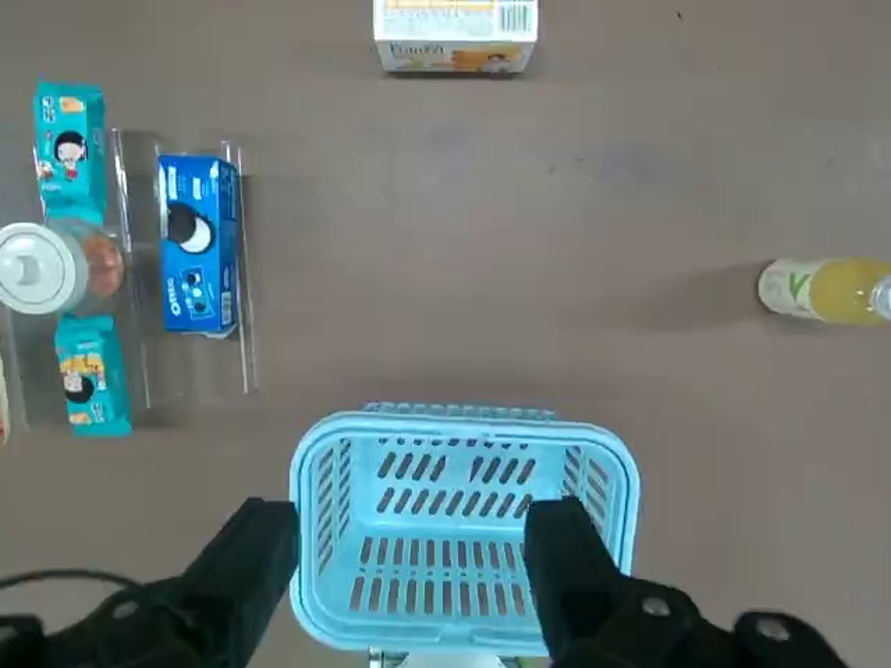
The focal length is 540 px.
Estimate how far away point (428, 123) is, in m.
0.61
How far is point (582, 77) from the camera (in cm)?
60.6
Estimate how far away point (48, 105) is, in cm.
48.5
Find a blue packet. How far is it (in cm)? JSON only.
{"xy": [198, 248], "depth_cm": 54.6}
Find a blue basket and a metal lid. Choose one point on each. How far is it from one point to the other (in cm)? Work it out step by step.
Blue basket: pixel (465, 458), depth ≈ 67.4 cm
Metal lid: pixel (35, 265), depth ≈ 45.5 cm
Difference in the image plane ≈ 42.9 cm
Depth difference = 67.4 - 45.5 = 21.9 cm
Total distance = √(difference in the image plane² + depth difference²) = √(42.9² + 21.9²) = 48.2 cm
